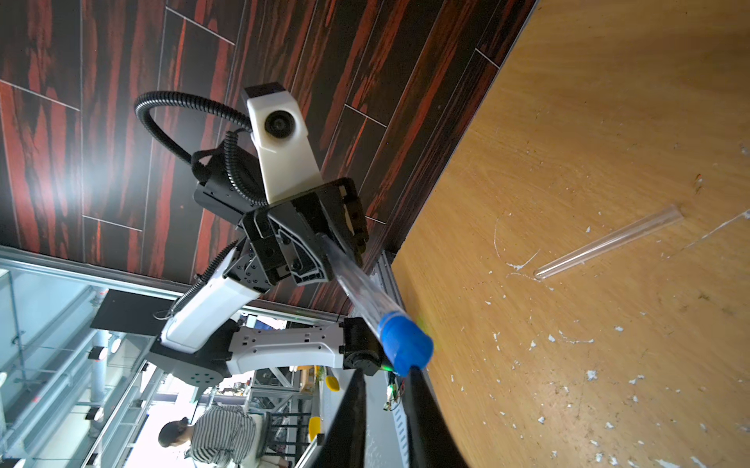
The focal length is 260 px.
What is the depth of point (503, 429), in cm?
34.2
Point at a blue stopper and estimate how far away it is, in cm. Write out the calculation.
Position in the image: (407, 345)
Edges: (392, 313), (419, 368)
Apparent span = √((419 - 392)² + (368 - 313)²) = 61 px
True span ≈ 2.6 cm
Depth = focal length · true span / apparent span = 260 · 2.6 / 61 = 11.1 cm
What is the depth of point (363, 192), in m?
0.734
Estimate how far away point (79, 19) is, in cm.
47.2
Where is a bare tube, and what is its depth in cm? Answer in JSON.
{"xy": [652, 223], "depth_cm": 26.4}
